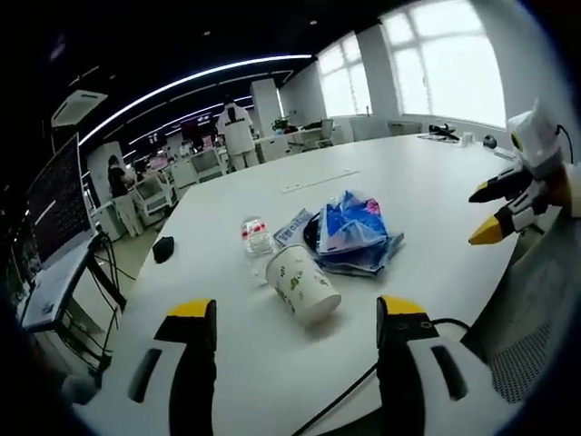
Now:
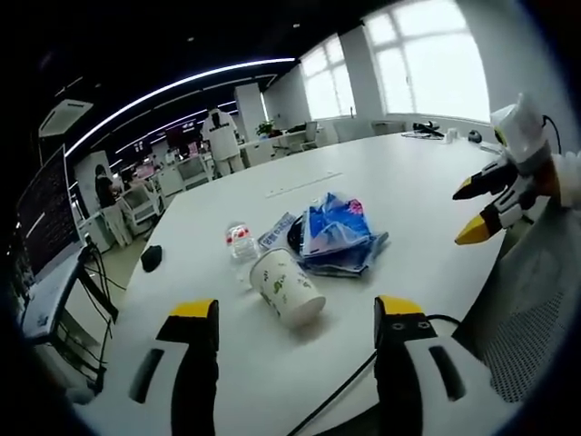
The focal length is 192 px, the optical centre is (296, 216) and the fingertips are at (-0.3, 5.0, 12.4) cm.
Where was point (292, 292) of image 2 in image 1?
[309, 289]
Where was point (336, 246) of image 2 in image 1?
[354, 245]
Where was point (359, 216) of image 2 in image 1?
[376, 216]
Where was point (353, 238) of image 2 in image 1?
[371, 237]
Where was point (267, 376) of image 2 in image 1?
[278, 372]
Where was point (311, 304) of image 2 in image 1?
[327, 302]
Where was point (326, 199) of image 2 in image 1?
[343, 197]
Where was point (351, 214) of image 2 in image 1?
[368, 214]
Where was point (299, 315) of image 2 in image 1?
[315, 312]
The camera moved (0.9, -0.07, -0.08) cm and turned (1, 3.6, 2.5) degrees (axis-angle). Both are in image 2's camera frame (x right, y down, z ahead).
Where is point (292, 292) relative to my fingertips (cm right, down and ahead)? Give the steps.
In image 1: (309, 289)
Lens distortion: small
With the camera's turn undone = (309, 289) rotated by (-1, -3.6, -2.5) degrees = (300, 292)
Parallax in x = 300 - 292 = 8 px, too small to triangulate
Estimated depth: about 19.1 cm
Right of the camera: about -0.4 cm
Down from the camera: about 8.0 cm
From the fingertips = (right, down, depth) - fingertips = (-0.4, 8.0, 19.1) - (-0.3, 5.0, 12.4) = (-0.1, 3.0, 6.7) cm
If I closed now, would that point be between the fingertips? no
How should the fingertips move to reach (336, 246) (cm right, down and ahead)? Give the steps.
In image 1: (354, 245)
Lens distortion: small
With the camera's turn undone = (354, 245) rotated by (-1, -3.6, -2.5) degrees = (342, 246)
Parallax in x = 342 - 336 = 6 px, too small to triangulate
Estimated depth: about 25.7 cm
Right of the camera = (x - centre x) * depth / focal length = (336 - 296) * 25.7 / 192 = 5.4 cm
Down from the camera = (y - centre y) * depth / focal length = (246 - 216) * 25.7 / 192 = 4.0 cm
From the fingertips = (right, down, depth) - fingertips = (5.4, 4.0, 25.7) - (-0.3, 5.0, 12.4) = (5.7, -1.0, 13.3) cm
If I closed now, would that point be between the fingertips? no
